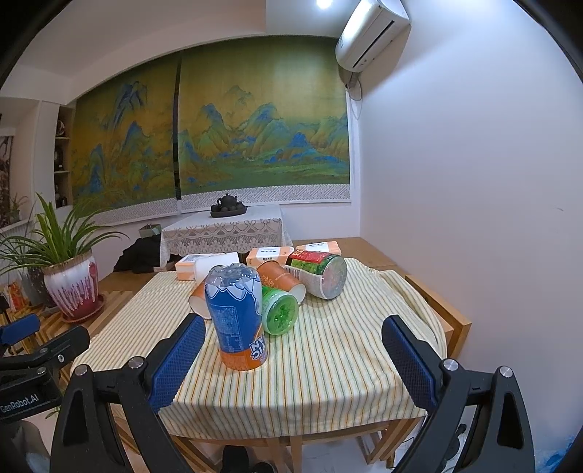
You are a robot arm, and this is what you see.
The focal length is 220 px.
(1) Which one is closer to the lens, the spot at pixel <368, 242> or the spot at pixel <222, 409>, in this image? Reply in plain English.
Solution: The spot at pixel <222, 409>, it seems.
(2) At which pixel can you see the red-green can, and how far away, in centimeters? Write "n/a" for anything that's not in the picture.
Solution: <320, 275>, 38 centimeters
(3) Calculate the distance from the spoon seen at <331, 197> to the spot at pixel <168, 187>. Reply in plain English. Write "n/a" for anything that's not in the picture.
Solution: n/a
